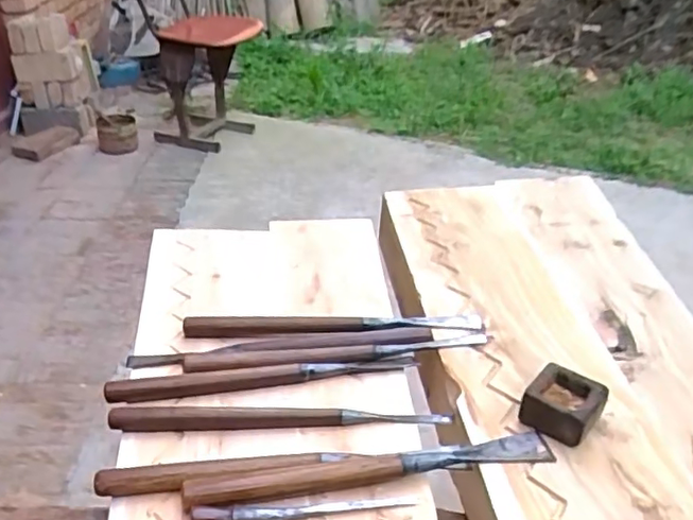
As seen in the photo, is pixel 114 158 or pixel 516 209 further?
pixel 114 158

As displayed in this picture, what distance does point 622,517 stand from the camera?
1.326 ft

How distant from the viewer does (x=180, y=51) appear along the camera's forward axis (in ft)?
7.618

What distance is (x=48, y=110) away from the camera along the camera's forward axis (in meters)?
2.609

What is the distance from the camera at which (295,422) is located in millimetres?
464

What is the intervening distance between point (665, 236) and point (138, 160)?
6.310 feet

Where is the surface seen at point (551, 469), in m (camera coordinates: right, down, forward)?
(0.139, 0.144, 0.433)

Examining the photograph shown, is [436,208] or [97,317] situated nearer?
[436,208]

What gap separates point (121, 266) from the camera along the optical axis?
1786mm

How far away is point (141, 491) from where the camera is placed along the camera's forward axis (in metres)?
0.398

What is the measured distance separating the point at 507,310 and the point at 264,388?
0.788 ft

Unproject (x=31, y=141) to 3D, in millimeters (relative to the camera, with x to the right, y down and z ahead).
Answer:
(-1318, -494, 2526)

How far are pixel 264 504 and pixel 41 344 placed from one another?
129.1cm

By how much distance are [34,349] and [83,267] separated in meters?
0.392

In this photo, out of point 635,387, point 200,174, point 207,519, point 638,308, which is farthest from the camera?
point 200,174

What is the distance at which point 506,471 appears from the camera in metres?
0.432

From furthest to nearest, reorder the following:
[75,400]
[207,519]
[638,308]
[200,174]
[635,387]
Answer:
[200,174] → [75,400] → [638,308] → [635,387] → [207,519]

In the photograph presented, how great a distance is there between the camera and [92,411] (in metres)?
1.279

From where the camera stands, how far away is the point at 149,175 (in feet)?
7.955

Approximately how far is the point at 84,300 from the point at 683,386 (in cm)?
148.2

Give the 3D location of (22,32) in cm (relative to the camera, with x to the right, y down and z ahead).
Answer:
(-132.7, -93.0, 249.6)

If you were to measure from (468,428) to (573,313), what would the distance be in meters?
0.184

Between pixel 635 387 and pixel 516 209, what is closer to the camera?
pixel 635 387
